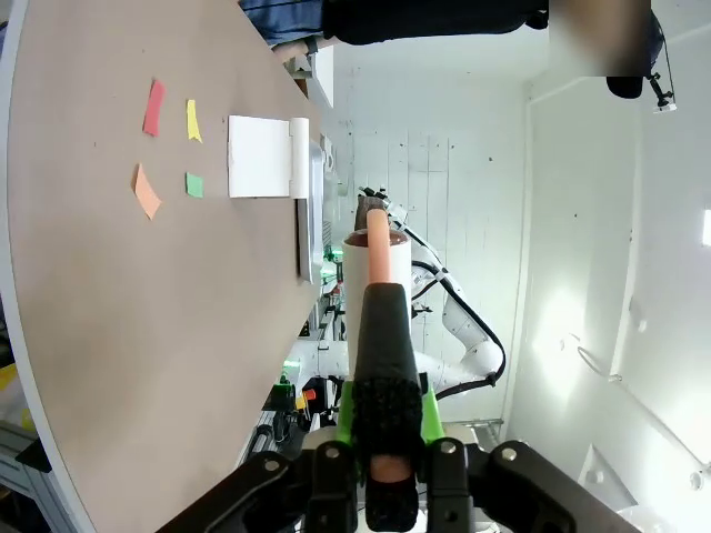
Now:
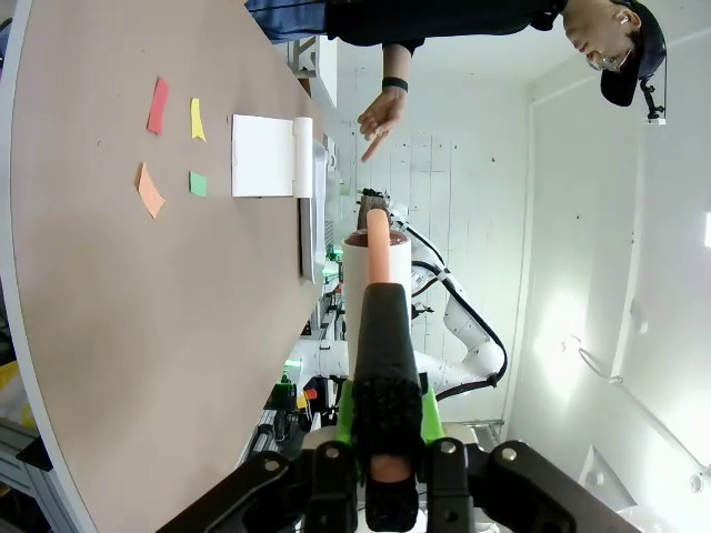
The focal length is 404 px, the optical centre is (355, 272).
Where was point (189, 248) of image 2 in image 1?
[186, 249]
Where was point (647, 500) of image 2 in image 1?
[647, 499]
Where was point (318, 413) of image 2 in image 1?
[317, 414]
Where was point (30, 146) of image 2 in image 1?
[26, 148]
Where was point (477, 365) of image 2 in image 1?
[475, 365]
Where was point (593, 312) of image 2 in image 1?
[592, 310]
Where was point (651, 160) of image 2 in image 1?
[648, 158]
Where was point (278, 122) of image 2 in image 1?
[274, 123]
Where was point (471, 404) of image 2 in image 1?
[470, 404]
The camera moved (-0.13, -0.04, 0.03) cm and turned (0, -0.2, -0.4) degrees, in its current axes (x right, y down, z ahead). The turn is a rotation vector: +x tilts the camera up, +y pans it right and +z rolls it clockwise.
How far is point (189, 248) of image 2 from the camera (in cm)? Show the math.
Same point in image 1: (186, 249)
Lens distortion: too large to triangulate
Depth ≈ 36.1 cm
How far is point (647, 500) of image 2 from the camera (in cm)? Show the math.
Same point in image 1: (647, 499)
Lens distortion: too large to triangulate
Depth ≈ 165.0 cm
